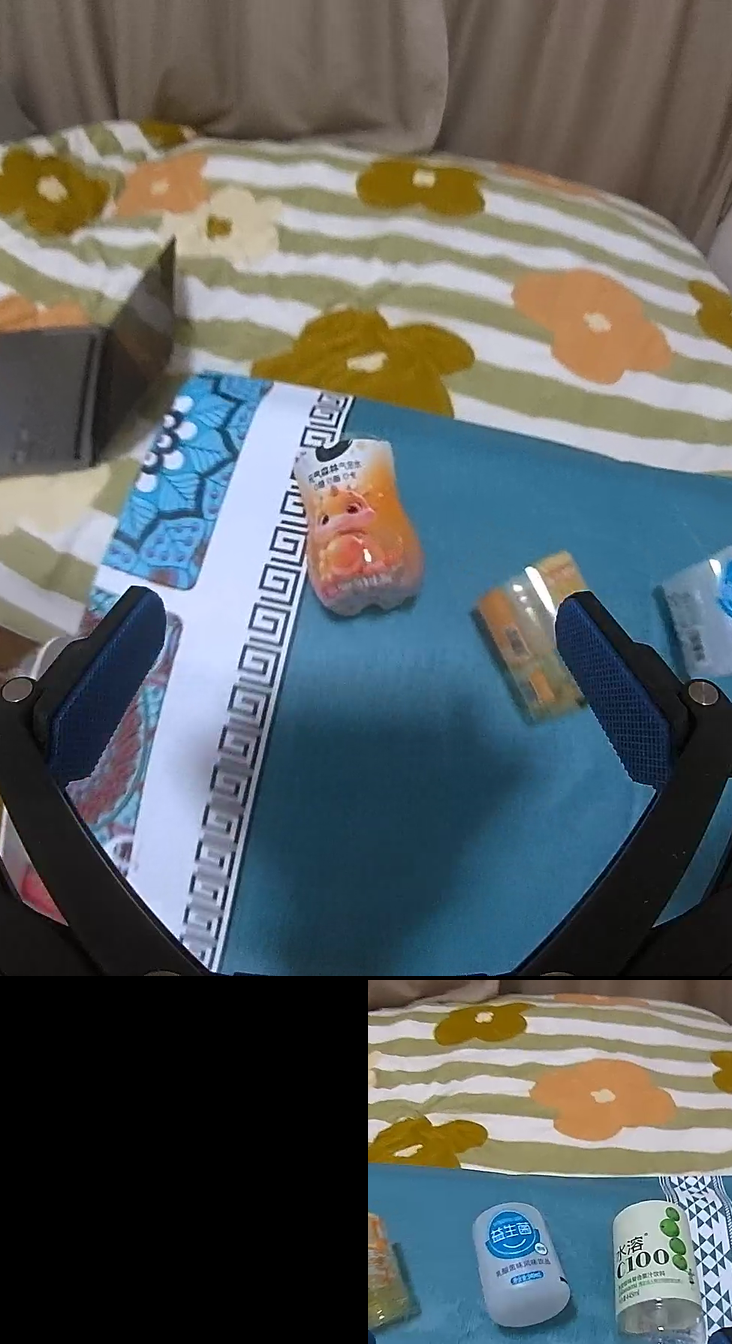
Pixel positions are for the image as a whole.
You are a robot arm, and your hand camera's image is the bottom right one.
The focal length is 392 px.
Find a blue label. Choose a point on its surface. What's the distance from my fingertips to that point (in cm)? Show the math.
Where the fingertips would meet: pixel (541, 1328), depth ≈ 12.9 cm
Blue label: pixel (513, 1236), depth ≈ 27.2 cm
Ahead = object depth − fingertip depth = 27.2 − 12.9 = 14.3 cm
Right of the fingertips ≈ -1.9 cm
Down from the fingertips ≈ -2.5 cm
Distance = √(ahead² + right² + down²) = √(14.3² + (-1.9)² + (-2.5)²) = 14.6 cm
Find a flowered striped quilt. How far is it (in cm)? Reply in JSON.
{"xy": [511, 1085], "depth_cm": 80.3}
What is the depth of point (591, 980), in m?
1.173
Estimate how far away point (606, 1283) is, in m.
0.314
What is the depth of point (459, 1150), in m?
0.696
